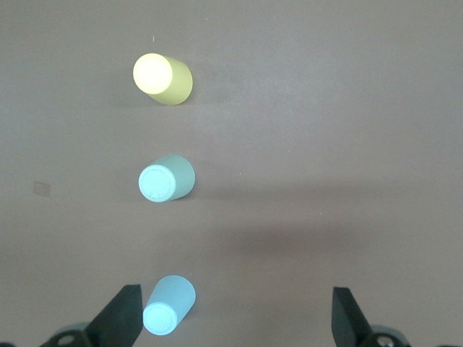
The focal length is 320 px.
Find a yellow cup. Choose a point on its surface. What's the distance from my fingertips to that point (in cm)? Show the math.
Where the fingertips would meet: at (240, 294), depth ≈ 16.4 cm
Yellow cup: at (162, 77), depth ≈ 45.3 cm
Ahead = object depth - fingertip depth = 45.3 - 16.4 = 28.9 cm
Right of the fingertips ≈ -12.9 cm
Down from the fingertips ≈ -20.0 cm
Total distance = sqrt(ahead^2 + right^2 + down^2) = sqrt(28.9^2 + (-12.9)^2 + (-20.0)^2) = 37.4 cm
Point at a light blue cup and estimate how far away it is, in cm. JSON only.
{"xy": [168, 180], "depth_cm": 47.1}
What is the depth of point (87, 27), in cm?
52.6
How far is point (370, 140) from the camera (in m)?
0.537
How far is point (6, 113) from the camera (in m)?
0.550
